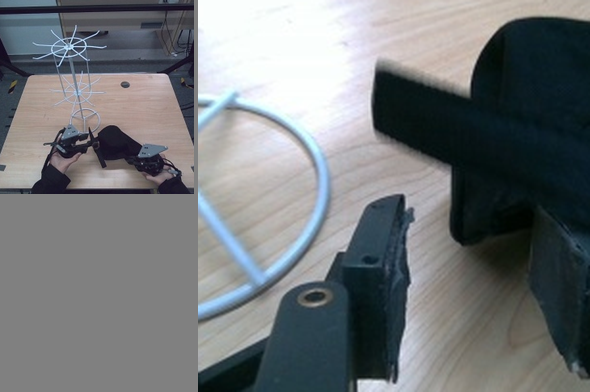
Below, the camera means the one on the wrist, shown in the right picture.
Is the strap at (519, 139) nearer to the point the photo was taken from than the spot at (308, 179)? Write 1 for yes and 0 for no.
1
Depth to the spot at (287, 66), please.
Approx. 27.6 cm
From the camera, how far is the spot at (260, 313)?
Approx. 16.9 cm
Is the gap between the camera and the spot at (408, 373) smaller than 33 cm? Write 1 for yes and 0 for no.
1
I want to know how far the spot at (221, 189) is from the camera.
Approx. 20.8 cm
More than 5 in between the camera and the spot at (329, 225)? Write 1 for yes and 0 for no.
1
